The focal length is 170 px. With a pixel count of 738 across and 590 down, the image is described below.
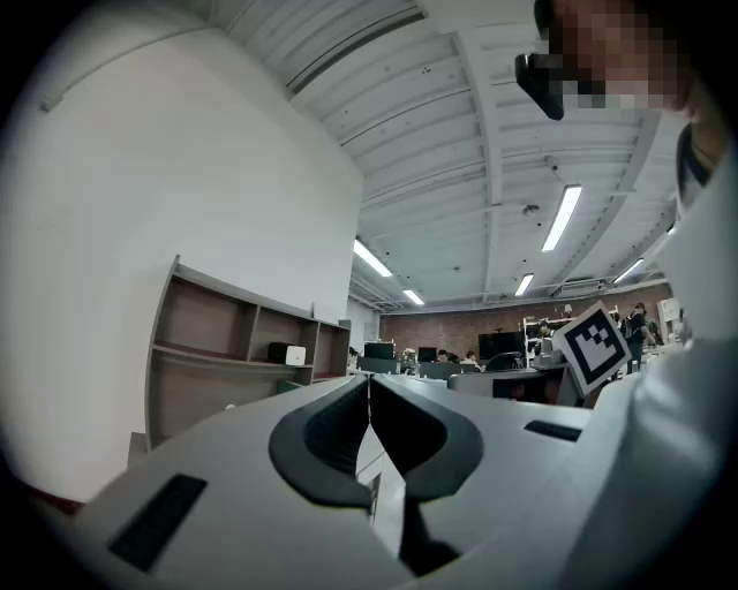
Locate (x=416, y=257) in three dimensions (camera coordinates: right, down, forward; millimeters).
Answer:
(946, -690, 3216)

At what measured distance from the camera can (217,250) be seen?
1.779 feet

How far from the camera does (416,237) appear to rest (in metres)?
2.68

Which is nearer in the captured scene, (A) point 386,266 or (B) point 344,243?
(B) point 344,243

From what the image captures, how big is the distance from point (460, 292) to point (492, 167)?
150.36 inches

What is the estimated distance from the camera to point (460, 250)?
9.354 feet

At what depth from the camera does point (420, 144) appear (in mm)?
1313

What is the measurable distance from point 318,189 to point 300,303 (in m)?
0.80

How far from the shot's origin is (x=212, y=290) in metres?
0.45

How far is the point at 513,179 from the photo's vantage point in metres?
1.40

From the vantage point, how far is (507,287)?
388.7 cm

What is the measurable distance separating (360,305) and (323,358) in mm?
4003

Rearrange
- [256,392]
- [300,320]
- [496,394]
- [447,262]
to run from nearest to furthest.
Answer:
[496,394], [256,392], [300,320], [447,262]

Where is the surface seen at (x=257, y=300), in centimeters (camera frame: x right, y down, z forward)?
(-46.9, 2.8, 67.7)

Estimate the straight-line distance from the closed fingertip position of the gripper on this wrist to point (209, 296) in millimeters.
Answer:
705

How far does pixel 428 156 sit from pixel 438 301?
4.04 m

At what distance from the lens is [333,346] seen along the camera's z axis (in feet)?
3.38

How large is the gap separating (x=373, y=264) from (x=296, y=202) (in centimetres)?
193.0

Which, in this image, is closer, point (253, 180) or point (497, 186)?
point (253, 180)

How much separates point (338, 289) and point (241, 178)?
0.84m

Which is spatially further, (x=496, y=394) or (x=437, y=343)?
(x=437, y=343)

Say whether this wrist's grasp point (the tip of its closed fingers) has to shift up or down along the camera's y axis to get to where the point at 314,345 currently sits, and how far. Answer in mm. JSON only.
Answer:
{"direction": "down", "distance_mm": 186}

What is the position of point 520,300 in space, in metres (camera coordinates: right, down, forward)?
(4.341, 0.186, 4.005)

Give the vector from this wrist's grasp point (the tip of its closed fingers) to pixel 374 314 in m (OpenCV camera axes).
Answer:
(0.203, 0.564, 5.115)

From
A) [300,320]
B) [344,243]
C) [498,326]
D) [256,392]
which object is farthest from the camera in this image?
[498,326]

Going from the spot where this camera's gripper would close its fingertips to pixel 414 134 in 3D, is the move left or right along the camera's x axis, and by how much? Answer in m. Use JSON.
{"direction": "right", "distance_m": 0.422}

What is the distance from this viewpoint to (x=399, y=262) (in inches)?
135.30
